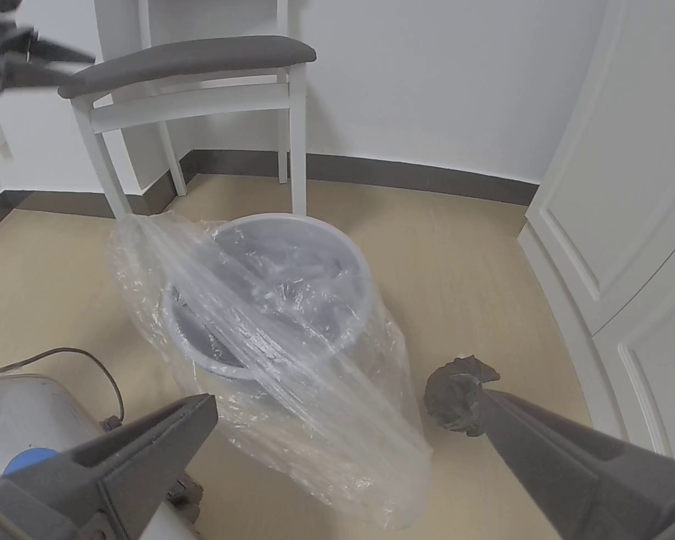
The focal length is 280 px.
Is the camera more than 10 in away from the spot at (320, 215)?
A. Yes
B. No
A.
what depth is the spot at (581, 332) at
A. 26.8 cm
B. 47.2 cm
B.
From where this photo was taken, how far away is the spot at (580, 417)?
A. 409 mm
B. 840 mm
A.
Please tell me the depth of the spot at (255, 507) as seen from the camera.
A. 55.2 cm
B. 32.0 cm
B.
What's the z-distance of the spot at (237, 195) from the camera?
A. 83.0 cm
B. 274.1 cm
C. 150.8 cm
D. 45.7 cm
A.
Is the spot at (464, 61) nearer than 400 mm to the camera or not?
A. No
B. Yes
A.
